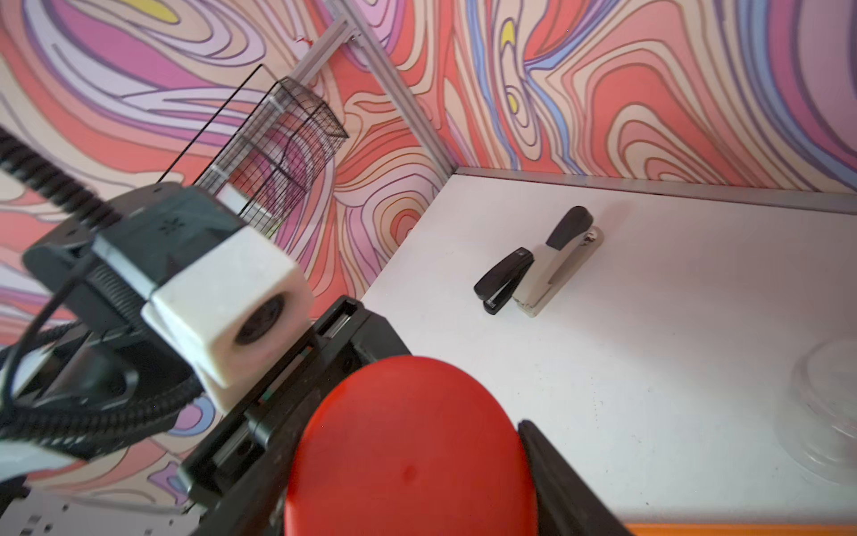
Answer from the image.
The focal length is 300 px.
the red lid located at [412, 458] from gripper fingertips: 2.0 cm
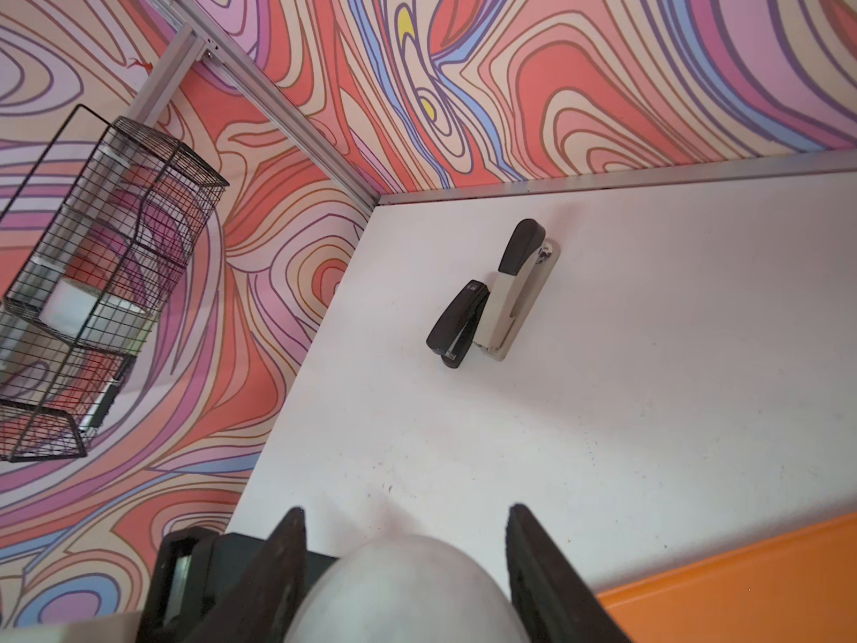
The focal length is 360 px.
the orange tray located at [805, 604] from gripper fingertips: 30.1 cm
